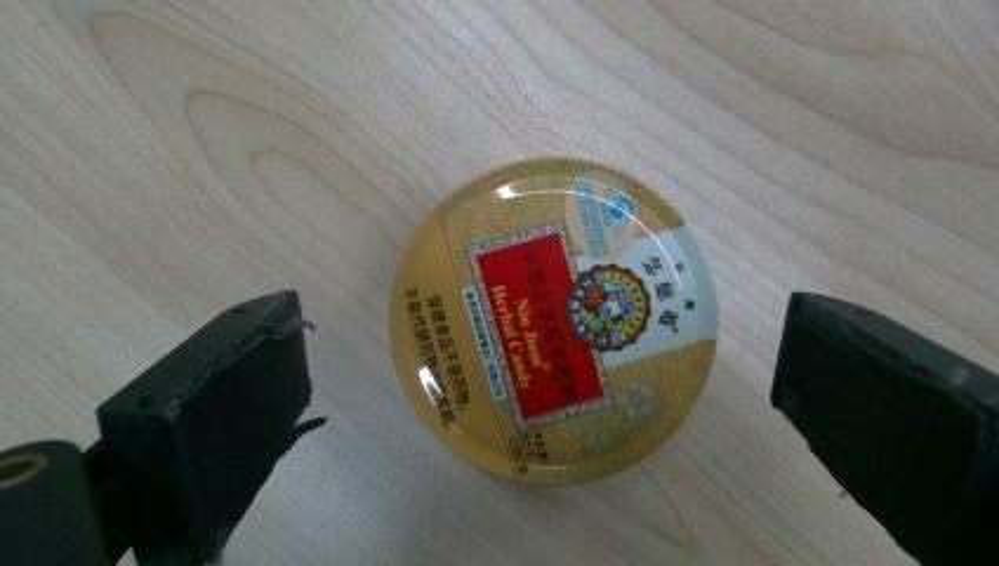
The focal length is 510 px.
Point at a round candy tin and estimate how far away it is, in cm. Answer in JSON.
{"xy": [557, 307], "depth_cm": 10.6}
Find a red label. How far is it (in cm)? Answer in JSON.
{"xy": [526, 272], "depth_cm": 10.6}
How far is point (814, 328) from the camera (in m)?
0.08
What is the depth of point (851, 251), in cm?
13.1
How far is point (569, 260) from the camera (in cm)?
10.6
